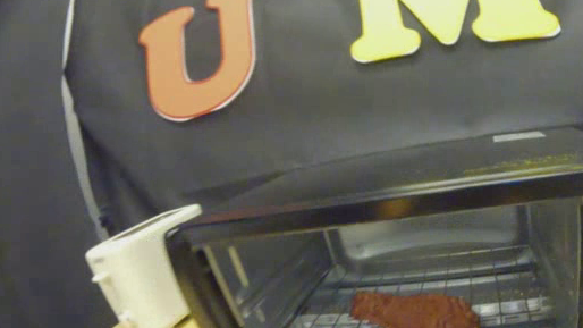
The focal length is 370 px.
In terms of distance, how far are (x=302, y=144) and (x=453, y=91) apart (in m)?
0.27

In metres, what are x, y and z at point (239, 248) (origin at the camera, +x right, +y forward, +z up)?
(-0.044, 0.291, -0.075)

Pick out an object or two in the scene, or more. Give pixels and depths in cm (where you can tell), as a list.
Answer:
- reddish-brown food [417, 320]
- black toaster oven [467, 261]: 36.6 cm

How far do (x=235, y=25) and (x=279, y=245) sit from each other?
1.823ft

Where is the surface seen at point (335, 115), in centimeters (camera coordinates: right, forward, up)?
(6.9, 61.9, 9.4)

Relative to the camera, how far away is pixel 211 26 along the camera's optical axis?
2.400 feet

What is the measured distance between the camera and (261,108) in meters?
0.68

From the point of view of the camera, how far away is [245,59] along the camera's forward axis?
2.273ft

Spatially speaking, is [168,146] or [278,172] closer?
[278,172]

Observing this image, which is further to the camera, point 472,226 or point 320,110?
point 320,110

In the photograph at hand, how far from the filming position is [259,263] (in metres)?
0.31

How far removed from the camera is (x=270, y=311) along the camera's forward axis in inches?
11.73

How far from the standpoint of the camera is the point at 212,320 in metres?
0.25

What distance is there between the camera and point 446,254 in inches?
15.42

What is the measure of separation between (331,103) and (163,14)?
531mm

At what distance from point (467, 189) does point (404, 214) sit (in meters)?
0.04

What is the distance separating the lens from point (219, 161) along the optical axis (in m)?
0.73

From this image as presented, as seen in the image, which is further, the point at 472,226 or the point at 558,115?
the point at 558,115
